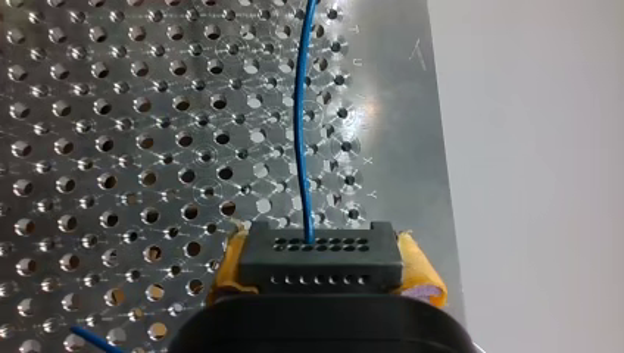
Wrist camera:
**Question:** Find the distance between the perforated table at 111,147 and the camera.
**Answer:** 0.234 metres

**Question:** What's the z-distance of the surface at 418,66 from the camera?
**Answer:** 0.271 metres

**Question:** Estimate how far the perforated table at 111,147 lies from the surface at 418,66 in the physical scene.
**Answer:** 0.183 metres

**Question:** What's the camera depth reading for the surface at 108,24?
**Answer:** 0.240 metres

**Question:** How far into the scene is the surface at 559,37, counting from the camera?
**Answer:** 0.298 metres

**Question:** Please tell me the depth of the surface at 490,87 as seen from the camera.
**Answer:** 0.285 metres

